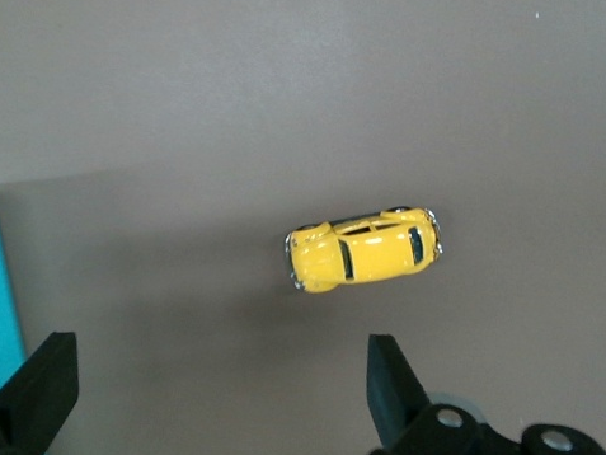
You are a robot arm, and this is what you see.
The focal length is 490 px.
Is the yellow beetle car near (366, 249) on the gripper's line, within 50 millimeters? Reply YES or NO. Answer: NO
